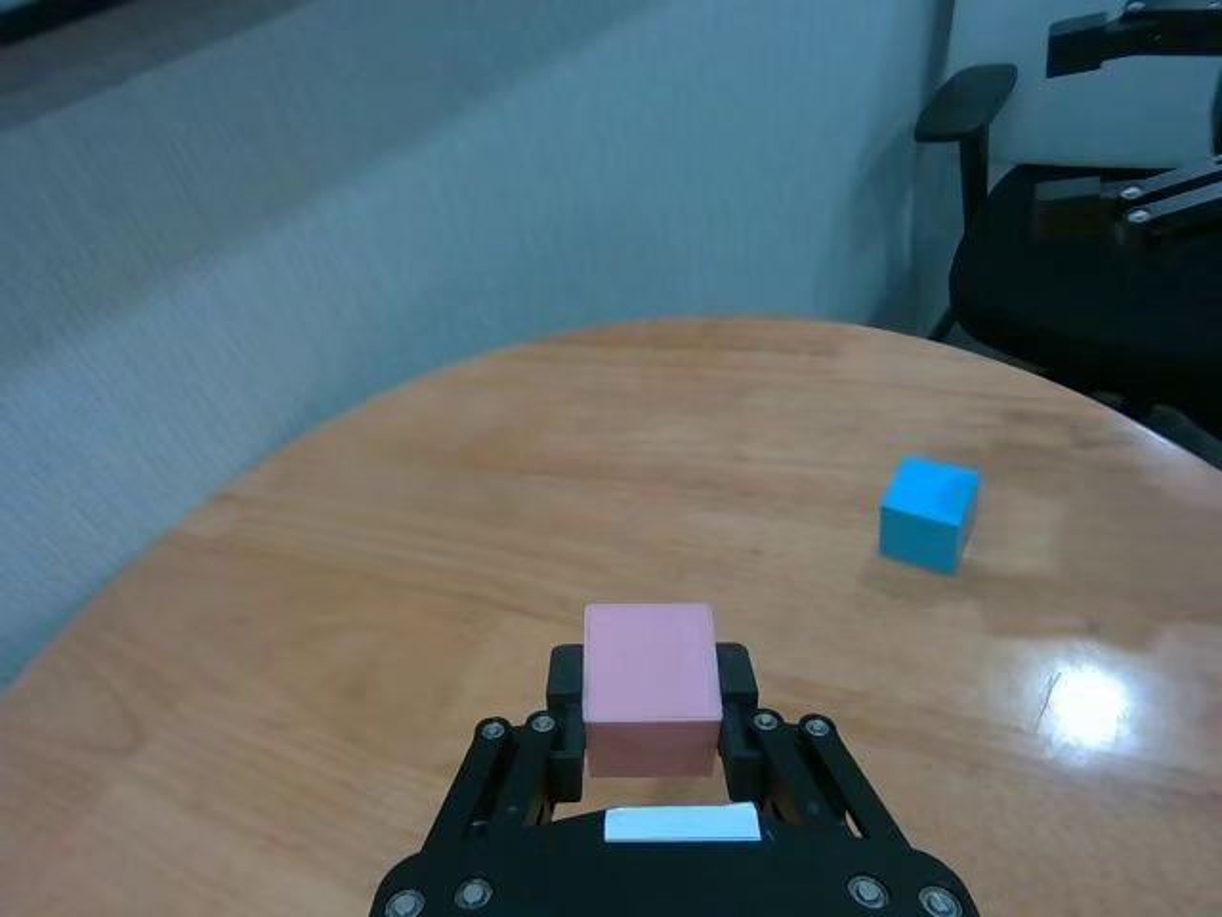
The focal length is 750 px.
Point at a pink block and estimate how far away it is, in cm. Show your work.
Pixel: (652, 692)
Edges: (652, 604), (652, 774)
Apparent span = 774 − 604 = 170 px
Actual span ≈ 3.8 cm
Depth = focal length × actual span / apparent span = 750 × 3.8 / 170 = 16.8 cm
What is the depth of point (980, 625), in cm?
27.8
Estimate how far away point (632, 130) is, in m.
0.661
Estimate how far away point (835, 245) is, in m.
1.052
